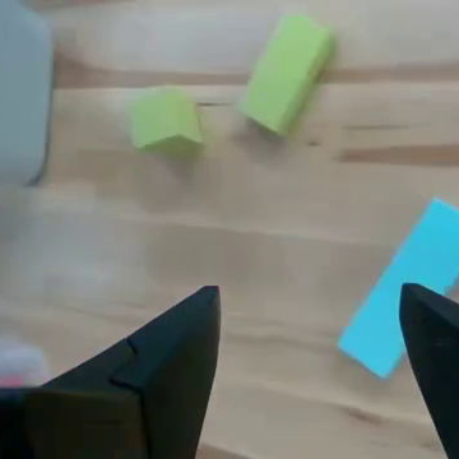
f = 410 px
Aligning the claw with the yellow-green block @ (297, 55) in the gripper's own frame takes 1 mm right and 66 mm up.
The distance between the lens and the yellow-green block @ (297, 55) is 221 mm.
